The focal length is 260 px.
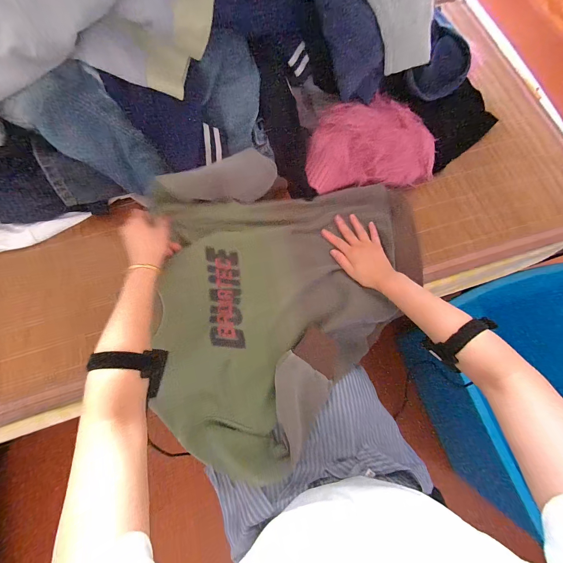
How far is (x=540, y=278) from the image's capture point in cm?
70.1

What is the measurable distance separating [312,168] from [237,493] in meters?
0.603

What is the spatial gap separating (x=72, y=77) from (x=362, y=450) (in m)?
0.761

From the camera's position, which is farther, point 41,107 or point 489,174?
point 489,174

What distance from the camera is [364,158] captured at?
522 mm

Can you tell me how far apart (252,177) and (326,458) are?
53.2 cm

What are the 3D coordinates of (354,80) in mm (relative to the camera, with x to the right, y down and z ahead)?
(135, -371, 482)

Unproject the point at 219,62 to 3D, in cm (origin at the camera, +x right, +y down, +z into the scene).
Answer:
(-10.0, -35.6, 42.4)

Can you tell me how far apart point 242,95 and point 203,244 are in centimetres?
27.0

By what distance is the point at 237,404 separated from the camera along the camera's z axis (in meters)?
0.482

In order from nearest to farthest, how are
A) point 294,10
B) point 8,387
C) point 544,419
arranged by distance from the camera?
1. point 544,419
2. point 294,10
3. point 8,387

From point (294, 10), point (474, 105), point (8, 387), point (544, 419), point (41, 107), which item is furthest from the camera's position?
point (474, 105)

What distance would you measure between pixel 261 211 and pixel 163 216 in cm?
18.3

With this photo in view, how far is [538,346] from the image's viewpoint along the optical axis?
763 millimetres

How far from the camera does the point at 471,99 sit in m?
0.547

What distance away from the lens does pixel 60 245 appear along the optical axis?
543 millimetres

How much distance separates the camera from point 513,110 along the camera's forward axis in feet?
1.970

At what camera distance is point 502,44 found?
655 mm

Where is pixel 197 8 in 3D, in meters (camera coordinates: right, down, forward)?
(-0.115, -0.371, 0.356)

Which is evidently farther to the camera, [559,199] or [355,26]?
[559,199]

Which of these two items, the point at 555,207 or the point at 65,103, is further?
the point at 555,207

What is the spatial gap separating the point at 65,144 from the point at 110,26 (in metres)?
0.183

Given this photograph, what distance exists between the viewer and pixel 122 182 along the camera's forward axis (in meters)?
0.489
